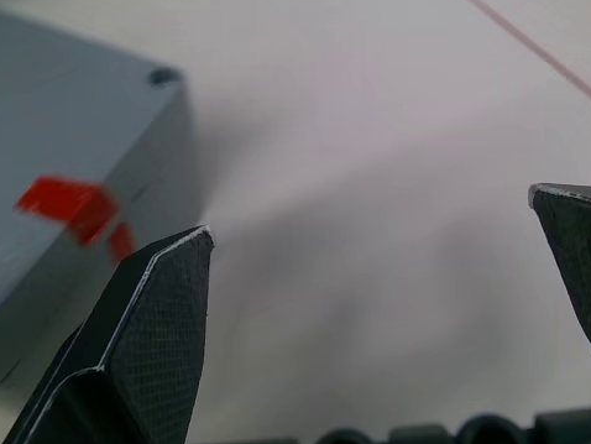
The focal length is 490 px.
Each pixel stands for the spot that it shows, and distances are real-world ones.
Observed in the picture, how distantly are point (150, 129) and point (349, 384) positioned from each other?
0.271 feet

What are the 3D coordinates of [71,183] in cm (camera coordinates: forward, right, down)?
(10.0, -4.5, -0.8)

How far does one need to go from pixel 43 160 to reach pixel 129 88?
28 millimetres

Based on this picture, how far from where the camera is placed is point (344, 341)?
13.7cm

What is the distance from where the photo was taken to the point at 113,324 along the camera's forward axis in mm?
69

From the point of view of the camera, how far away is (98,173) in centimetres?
10.2

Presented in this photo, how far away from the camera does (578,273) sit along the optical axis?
0.084 m

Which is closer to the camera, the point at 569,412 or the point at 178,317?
the point at 569,412

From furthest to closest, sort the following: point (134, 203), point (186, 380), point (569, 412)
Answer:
point (134, 203), point (186, 380), point (569, 412)

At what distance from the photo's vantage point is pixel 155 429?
0.233ft

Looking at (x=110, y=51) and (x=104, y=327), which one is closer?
(x=104, y=327)

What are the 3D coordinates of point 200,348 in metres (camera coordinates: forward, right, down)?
(0.092, -0.017, 0.023)

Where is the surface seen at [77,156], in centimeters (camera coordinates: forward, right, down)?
(10.4, -4.6, -1.4)

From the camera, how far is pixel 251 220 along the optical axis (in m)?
0.156

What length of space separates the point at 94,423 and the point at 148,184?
0.064 m

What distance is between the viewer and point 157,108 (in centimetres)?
11.5

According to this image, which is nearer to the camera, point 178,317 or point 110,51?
point 178,317

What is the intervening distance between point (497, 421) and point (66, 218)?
82 mm

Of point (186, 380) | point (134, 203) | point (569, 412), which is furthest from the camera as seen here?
point (134, 203)

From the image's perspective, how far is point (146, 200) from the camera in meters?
0.117

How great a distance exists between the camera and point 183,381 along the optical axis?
8.2cm
